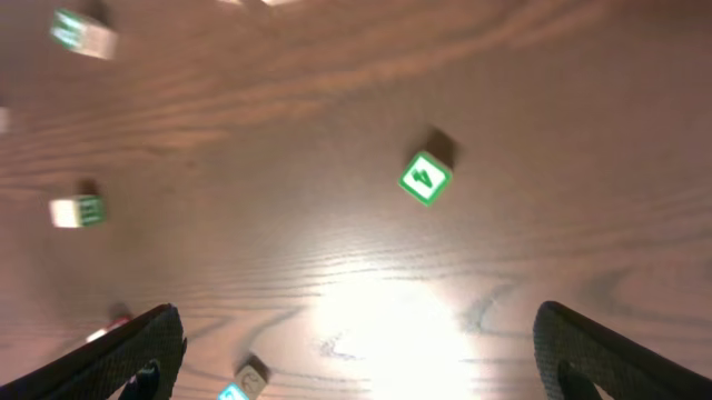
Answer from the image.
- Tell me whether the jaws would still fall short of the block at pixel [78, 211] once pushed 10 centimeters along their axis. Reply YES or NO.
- YES
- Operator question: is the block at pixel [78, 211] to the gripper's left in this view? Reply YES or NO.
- YES
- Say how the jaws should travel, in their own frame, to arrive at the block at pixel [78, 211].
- left by 28.7 centimeters / down by 9.6 centimeters / forward by 25.9 centimeters
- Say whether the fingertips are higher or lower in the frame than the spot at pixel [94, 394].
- higher
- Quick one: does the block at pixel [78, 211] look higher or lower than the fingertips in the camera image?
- higher
